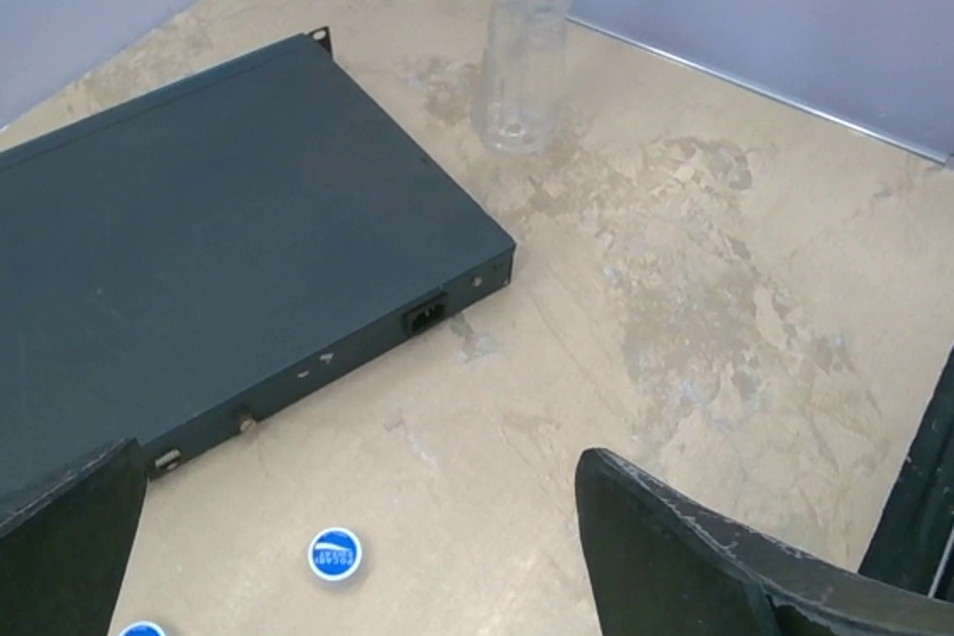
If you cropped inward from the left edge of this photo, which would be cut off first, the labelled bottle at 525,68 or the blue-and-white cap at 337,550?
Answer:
the blue-and-white cap
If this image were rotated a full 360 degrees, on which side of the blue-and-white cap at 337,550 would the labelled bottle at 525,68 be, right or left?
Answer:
right
